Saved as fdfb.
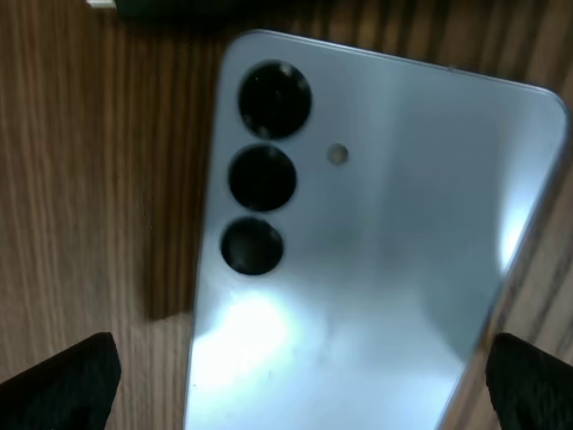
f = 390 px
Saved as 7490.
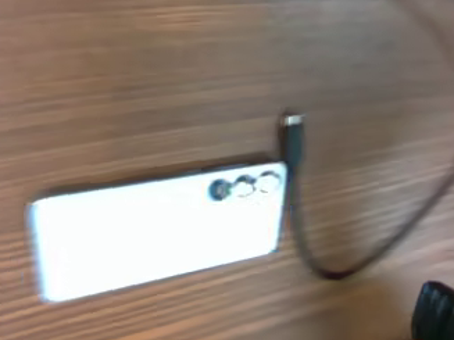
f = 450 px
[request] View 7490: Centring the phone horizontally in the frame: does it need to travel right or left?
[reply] Right
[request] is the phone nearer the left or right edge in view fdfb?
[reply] Right
